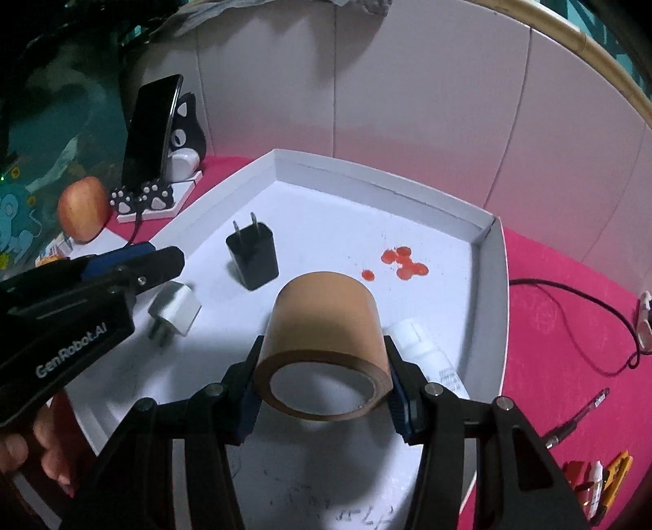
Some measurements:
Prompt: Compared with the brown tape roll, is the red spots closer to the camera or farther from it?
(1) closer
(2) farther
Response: 2

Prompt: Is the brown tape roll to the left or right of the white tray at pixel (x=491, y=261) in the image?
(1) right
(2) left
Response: 2

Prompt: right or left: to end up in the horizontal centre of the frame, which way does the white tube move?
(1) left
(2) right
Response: 1

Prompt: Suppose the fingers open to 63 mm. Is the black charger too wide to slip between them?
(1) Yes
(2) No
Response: 2

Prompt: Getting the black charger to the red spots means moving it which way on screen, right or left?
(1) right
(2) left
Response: 1

